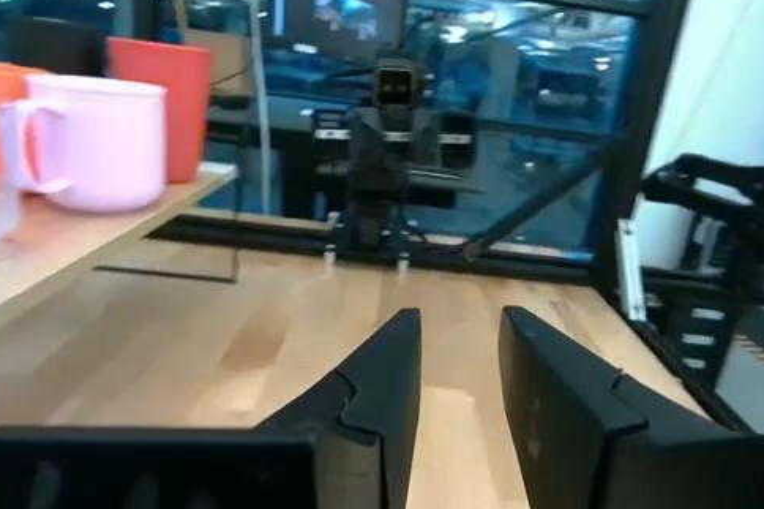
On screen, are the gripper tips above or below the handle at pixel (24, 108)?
Below.
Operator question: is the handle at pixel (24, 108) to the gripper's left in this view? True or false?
True.
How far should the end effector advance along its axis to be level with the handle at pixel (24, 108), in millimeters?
233 millimeters.
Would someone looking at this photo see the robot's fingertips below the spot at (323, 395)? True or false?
False.
